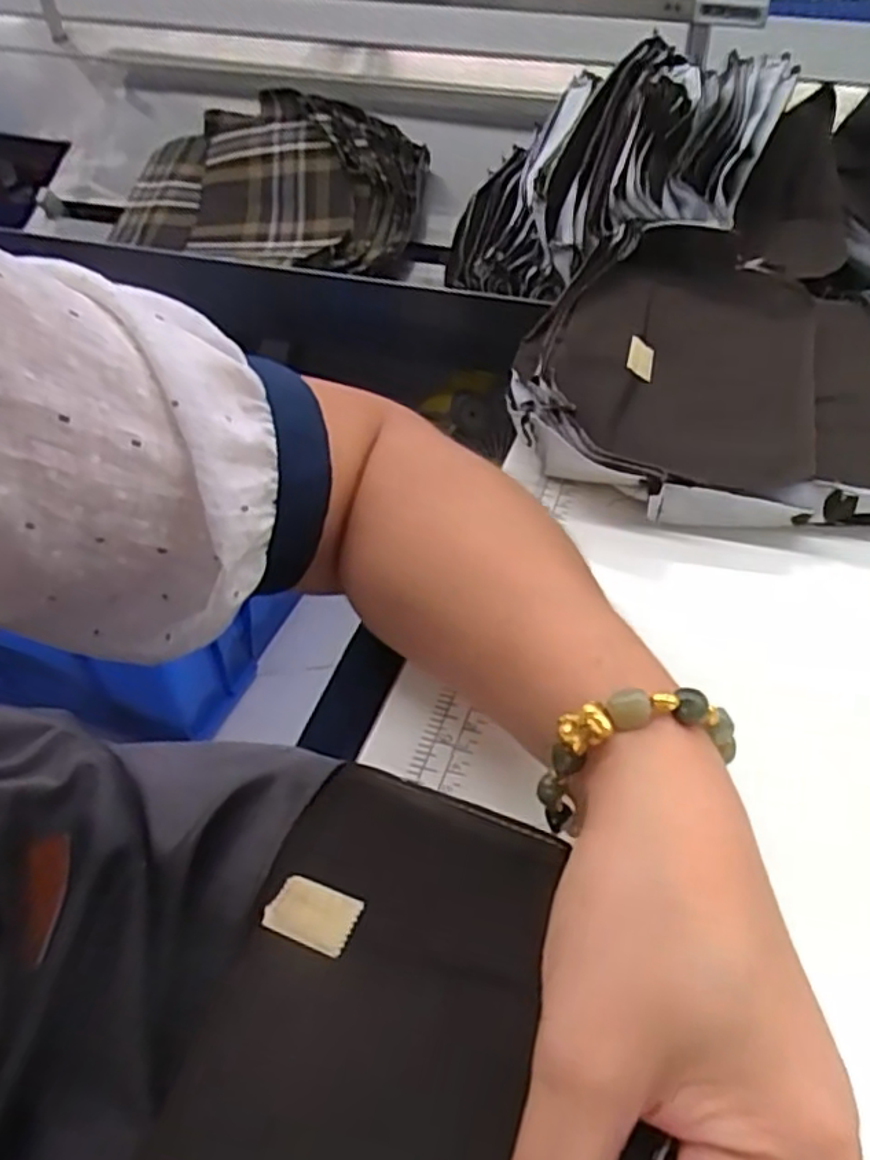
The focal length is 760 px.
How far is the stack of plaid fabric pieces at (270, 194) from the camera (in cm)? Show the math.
Edges: (149, 159), (424, 198)
True size ≈ 28.6 cm
Apparent size = √((424 − 149)² + (198 − 159)²) = 278 px
Depth = focal length × true size ÷ apparent size = 760 × 28.6 ÷ 278 = 78.2 cm
